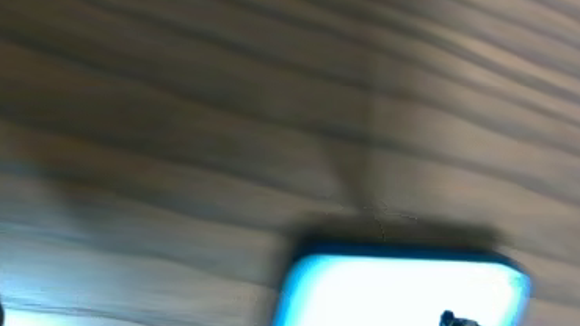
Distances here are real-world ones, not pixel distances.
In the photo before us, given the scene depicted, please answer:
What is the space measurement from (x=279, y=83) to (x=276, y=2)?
16mm

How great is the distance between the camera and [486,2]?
0.132 metres

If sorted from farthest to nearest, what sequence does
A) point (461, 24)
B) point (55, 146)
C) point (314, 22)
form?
point (461, 24) > point (314, 22) > point (55, 146)

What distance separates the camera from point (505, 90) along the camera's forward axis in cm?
14.3

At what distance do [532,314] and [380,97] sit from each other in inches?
3.99

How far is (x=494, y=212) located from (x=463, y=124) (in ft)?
0.103

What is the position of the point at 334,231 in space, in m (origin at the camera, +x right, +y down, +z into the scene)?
(0.010, 0.016, 0.125)

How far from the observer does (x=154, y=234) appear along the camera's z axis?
0.102m

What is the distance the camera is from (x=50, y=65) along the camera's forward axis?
84 millimetres

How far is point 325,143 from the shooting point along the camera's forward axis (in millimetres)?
117

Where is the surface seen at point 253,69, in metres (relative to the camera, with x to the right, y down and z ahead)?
(-0.008, -0.019, 0.104)

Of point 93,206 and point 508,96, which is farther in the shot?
point 508,96

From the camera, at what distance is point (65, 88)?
0.086 metres

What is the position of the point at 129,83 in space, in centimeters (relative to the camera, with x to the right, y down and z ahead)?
(-3.0, -1.5, 9.2)

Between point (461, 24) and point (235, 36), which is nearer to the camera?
point (235, 36)

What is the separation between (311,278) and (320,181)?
0.022 meters

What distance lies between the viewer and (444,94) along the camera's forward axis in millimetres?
132

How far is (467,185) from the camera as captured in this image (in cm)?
14.5

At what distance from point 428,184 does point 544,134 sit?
0.043 metres

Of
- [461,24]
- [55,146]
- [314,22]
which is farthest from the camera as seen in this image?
[461,24]

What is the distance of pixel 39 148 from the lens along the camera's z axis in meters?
0.086
